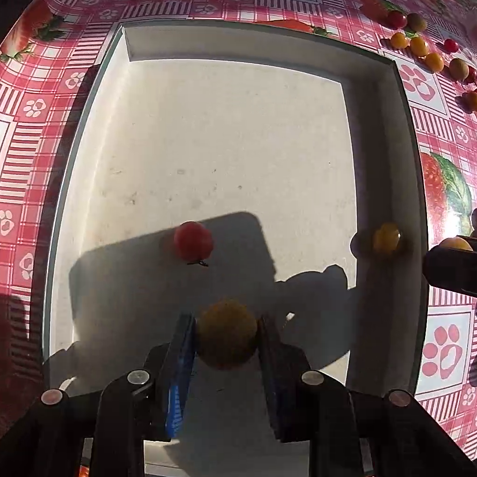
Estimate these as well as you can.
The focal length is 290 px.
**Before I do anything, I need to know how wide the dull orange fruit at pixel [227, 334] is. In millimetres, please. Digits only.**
24

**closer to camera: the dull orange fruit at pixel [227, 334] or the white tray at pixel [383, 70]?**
dull orange fruit

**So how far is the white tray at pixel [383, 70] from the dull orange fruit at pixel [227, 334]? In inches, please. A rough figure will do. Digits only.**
9

